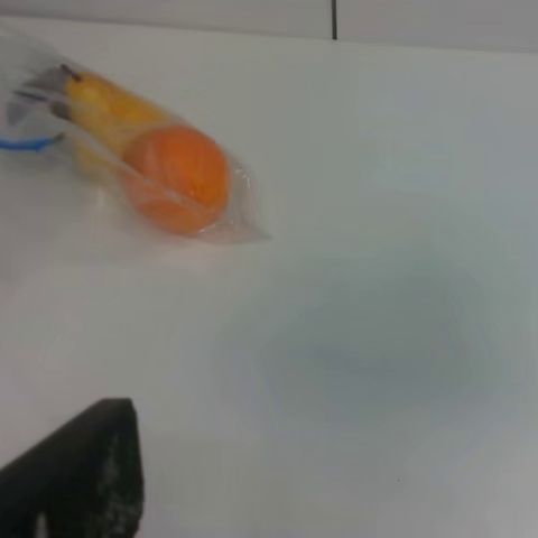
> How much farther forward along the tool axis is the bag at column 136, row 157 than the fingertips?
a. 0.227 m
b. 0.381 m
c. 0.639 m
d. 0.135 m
b. 0.381 m
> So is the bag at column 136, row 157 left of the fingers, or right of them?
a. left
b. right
a. left
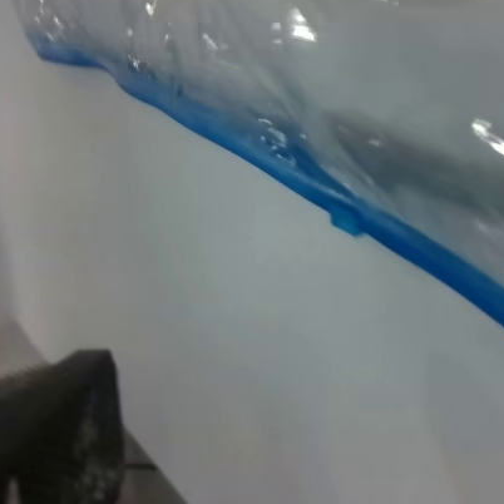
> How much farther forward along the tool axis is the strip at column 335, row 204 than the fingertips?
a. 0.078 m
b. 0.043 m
a. 0.078 m
